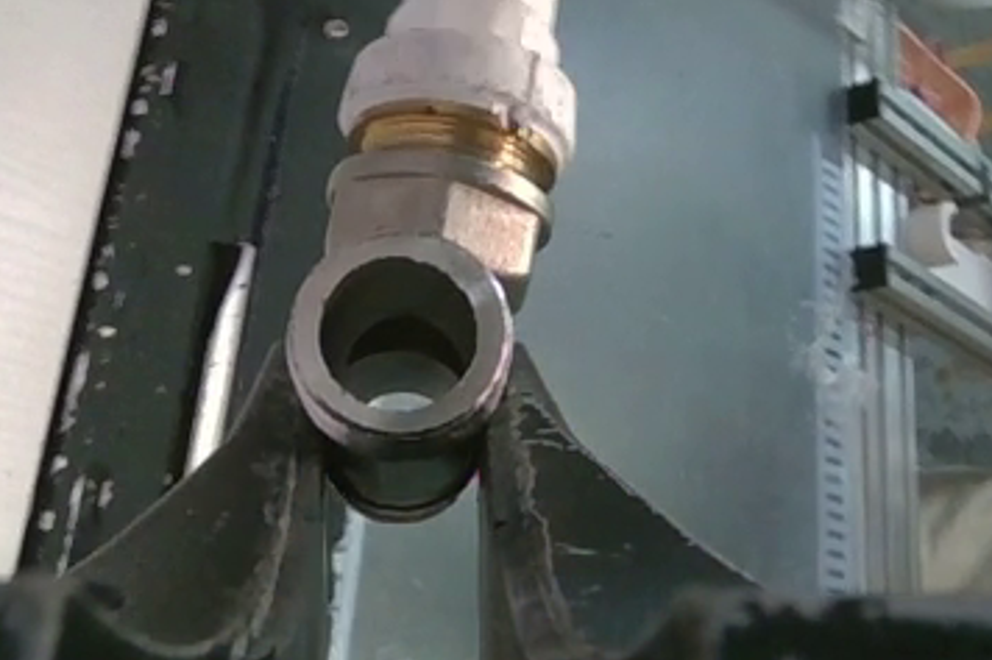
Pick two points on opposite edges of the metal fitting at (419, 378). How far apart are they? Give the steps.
Actual size ≈ 2.0 cm
Edges: (291, 378), (505, 378)
Apparent size = 505 − 291 = 214 px
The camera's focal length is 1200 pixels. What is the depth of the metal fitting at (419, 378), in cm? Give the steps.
Depth = focal length × actual size ÷ apparent size = 1200 × 2.0 ÷ 214 = 11.2 cm
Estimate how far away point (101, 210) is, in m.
0.416
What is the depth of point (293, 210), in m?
0.468
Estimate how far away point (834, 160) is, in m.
0.793
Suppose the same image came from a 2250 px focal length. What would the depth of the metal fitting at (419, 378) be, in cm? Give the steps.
Depth = focal length × actual size ÷ apparent size = 2250 × 2.0 ÷ 214 = 21.0 cm
